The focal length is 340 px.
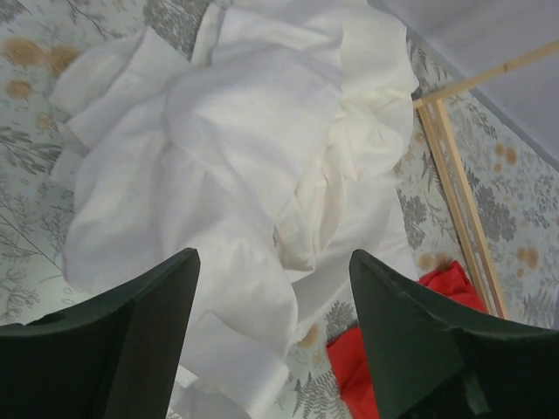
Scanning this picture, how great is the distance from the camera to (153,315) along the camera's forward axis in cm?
9.8

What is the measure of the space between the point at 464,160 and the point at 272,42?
0.418 metres

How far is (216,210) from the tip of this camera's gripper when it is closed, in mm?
187

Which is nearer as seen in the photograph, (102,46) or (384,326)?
(384,326)

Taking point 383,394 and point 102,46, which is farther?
point 102,46

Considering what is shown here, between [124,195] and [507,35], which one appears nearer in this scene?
[124,195]

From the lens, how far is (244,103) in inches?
14.08

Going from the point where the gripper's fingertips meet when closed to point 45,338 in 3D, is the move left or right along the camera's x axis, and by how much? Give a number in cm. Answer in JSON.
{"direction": "left", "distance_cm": 3.4}

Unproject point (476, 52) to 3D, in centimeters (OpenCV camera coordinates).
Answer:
(35.3, -29.3, 60.7)

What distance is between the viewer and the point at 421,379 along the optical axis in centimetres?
7.9

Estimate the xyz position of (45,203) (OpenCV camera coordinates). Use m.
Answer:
(-0.241, -0.011, 0.343)

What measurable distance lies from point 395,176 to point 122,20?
0.432 m

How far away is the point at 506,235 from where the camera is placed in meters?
0.678

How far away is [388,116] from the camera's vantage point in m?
0.471

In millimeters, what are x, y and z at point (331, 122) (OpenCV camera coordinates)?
(56, -103, 380)

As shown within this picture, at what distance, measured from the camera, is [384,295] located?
10.5 centimetres

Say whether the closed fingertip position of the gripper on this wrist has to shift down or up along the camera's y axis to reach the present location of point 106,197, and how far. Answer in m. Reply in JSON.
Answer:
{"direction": "up", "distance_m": 0.034}

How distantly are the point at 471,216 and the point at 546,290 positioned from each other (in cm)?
34.5

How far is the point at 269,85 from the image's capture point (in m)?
0.368

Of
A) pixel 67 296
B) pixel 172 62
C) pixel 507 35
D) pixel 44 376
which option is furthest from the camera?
pixel 507 35

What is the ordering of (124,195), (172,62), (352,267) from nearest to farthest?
(352,267)
(124,195)
(172,62)

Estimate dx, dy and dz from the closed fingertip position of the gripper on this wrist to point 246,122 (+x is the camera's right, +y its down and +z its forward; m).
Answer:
(-0.033, -0.115, 0.209)

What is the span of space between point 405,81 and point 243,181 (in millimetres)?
284

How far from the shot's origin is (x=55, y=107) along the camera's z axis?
0.351m

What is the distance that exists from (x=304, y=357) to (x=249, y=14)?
470 millimetres

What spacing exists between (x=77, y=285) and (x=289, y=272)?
21.9cm

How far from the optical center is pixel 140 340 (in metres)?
0.089
